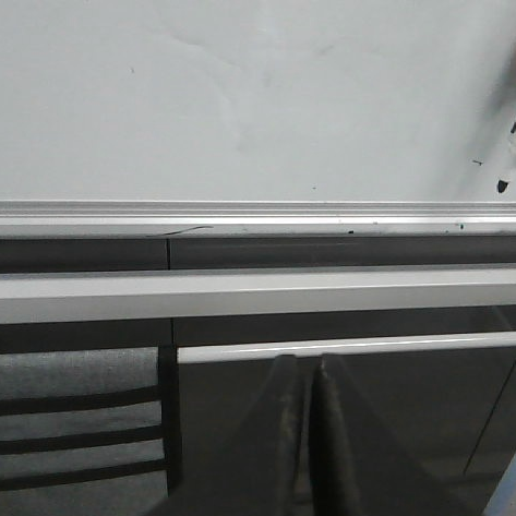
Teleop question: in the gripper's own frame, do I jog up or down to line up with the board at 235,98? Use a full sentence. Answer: In the gripper's own frame, pointing straight at the board at 235,98 requires the gripper to move up.
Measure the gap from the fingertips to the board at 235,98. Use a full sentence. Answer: The board at 235,98 is located 15.8 cm from the end effector's fingertips.
